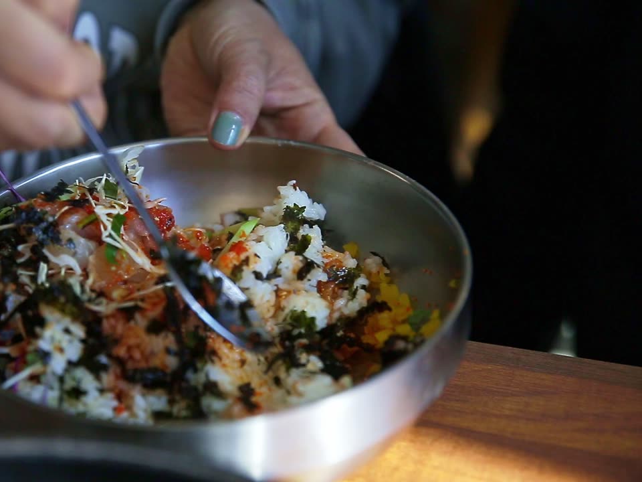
The spoon handle seen at (x=121, y=177) and the metal spoon seen at (x=191, y=267) sit about 44 mm from each other.
